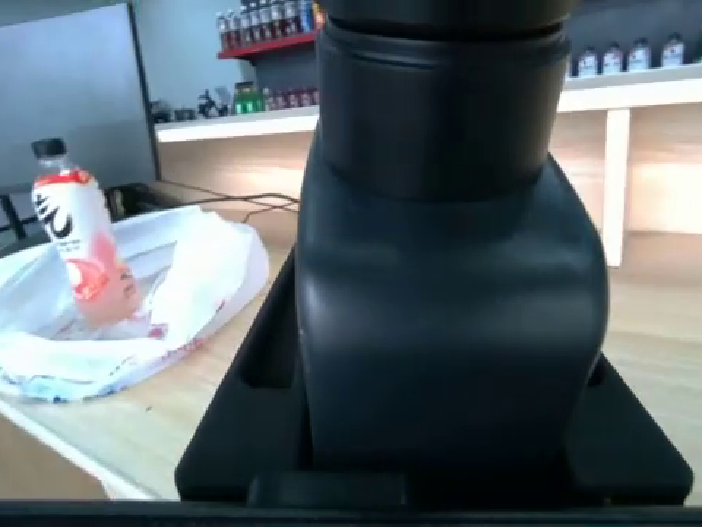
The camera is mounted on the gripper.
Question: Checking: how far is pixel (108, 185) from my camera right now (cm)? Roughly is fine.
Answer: around 78 cm

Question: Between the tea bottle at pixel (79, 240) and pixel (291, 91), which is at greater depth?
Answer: pixel (291, 91)

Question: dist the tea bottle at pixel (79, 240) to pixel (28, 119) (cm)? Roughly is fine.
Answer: around 46 cm

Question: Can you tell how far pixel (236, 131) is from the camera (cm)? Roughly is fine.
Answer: around 68 cm

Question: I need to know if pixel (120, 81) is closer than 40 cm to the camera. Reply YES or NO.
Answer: NO

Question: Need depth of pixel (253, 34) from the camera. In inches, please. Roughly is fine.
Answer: around 91 in

